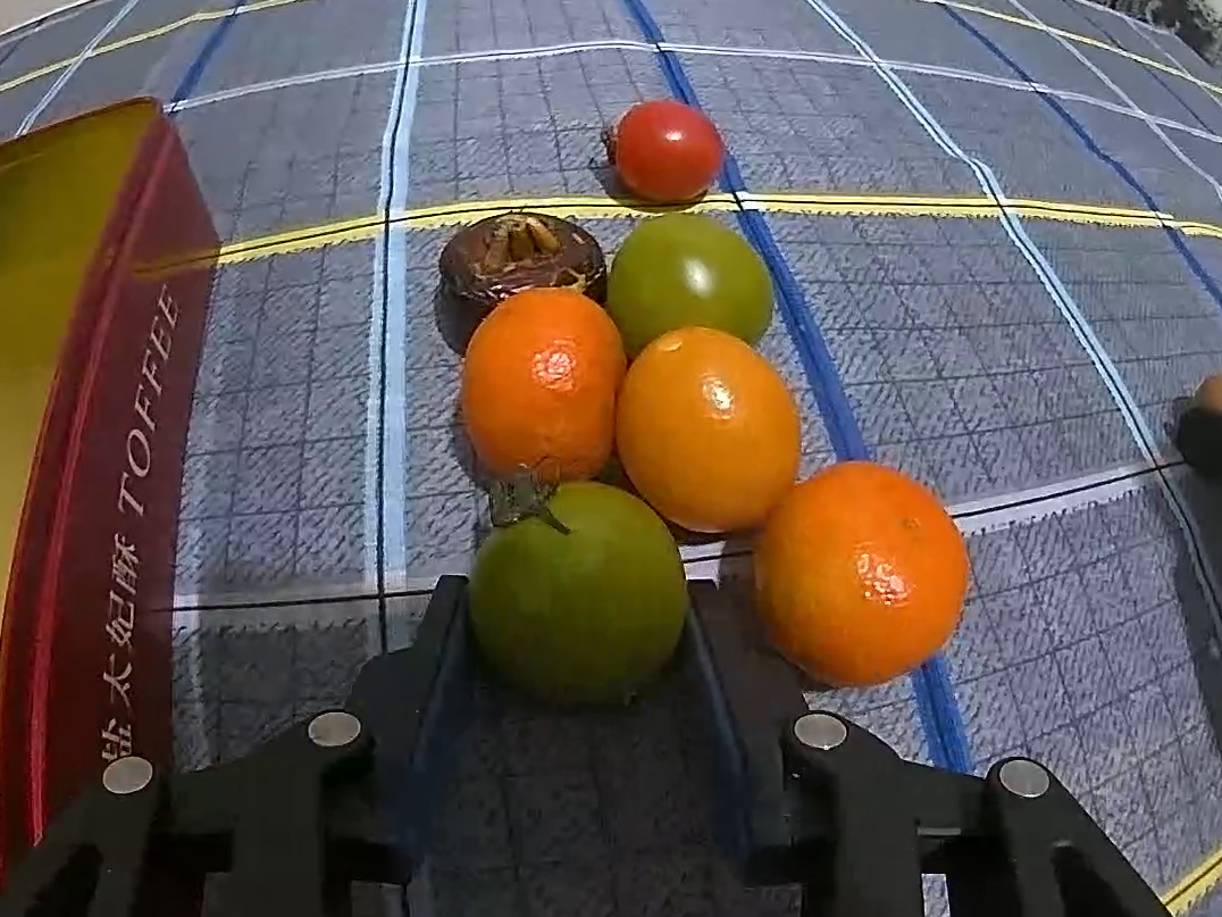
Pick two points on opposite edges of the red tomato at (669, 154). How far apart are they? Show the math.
Physical size ~ 3.4 cm
Opposite edges: (604, 154), (725, 154)
Apparent size = 725 - 604 = 121 px
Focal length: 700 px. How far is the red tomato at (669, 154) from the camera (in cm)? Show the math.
Depth = focal length * physical size / apparent size = 700 * 3.4 / 121 = 19.7 cm
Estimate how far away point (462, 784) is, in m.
0.110
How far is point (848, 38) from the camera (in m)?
0.283
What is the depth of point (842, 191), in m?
0.206
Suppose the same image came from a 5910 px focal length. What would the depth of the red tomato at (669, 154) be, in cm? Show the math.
Depth = focal length * physical size / apparent size = 5910 * 3.4 / 121 = 166.1 cm
